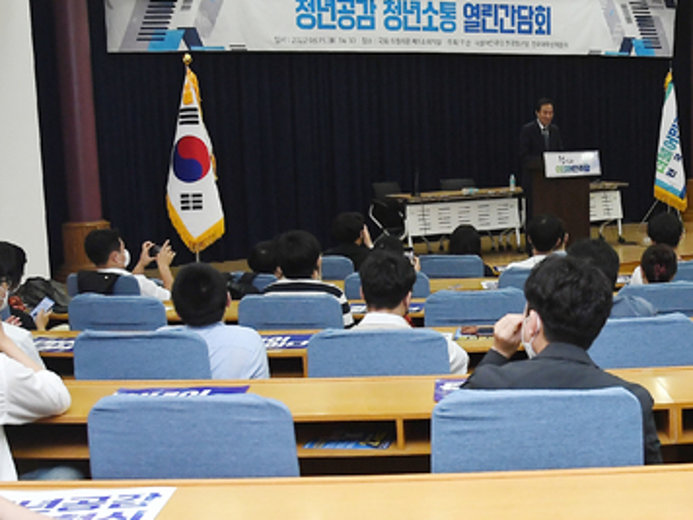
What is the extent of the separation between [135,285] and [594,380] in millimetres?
3499

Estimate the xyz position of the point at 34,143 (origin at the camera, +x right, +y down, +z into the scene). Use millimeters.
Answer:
(-2350, -874, 8894)

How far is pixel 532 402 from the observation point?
7.89ft

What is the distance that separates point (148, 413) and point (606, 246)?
9.36 feet

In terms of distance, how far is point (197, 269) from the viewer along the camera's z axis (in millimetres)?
3818

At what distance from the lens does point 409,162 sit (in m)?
12.1

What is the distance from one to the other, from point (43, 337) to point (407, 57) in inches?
304

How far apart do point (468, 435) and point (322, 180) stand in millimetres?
9186

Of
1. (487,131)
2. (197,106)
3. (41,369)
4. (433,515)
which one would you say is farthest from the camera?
(487,131)

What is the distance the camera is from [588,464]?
2.44m

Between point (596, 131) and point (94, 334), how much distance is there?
10.0 metres

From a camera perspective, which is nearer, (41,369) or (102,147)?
(41,369)

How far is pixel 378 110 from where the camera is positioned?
11.8 meters

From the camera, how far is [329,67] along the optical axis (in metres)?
11.4

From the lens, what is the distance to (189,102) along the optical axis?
9958 mm

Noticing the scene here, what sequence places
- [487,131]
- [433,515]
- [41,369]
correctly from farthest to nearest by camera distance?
[487,131] → [41,369] → [433,515]

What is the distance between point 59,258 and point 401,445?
23.9 feet

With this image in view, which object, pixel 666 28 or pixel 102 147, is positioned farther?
pixel 666 28

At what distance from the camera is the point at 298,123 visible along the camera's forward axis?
11.3 m

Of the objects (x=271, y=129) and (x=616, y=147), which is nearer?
(x=271, y=129)

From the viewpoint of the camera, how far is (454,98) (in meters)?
12.2

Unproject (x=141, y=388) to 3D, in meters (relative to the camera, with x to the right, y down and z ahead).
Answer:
(-0.60, 0.38, 3.40)

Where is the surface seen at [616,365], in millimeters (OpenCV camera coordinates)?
(917, 357, 3856)
